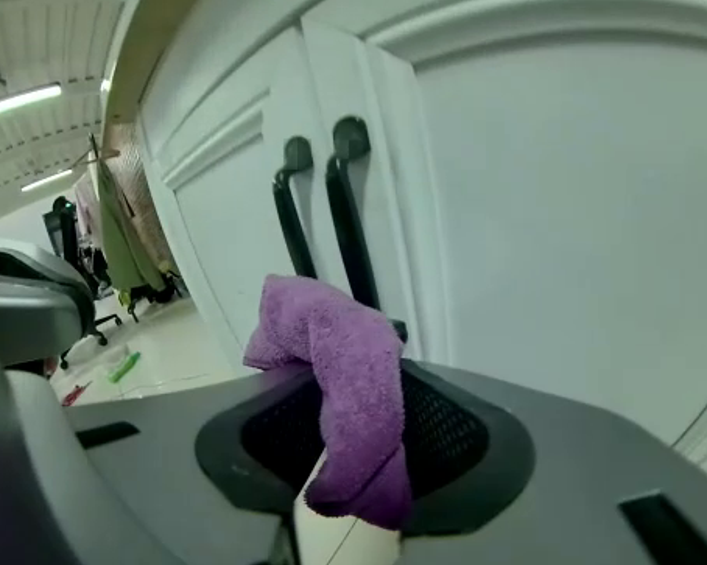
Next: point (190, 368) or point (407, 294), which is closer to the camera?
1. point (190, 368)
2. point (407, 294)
2. point (407, 294)
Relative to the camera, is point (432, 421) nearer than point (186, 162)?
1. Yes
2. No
1. Yes
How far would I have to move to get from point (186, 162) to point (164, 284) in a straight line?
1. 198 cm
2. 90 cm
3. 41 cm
1. 198 cm
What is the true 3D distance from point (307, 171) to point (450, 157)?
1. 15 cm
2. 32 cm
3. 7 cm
3. 7 cm
